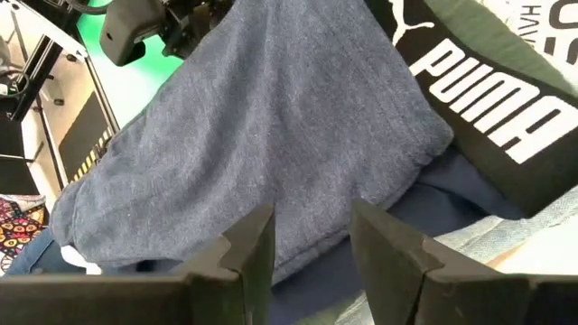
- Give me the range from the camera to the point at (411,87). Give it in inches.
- It's 5.4 inches away.
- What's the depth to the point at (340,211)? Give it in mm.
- I'd estimate 147 millimeters.
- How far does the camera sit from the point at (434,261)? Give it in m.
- About 0.061 meters.
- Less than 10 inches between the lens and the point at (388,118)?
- Yes.
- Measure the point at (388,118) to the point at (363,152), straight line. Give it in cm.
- I get 2.0 centimeters.
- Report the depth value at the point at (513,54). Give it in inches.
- Around 5.6 inches.
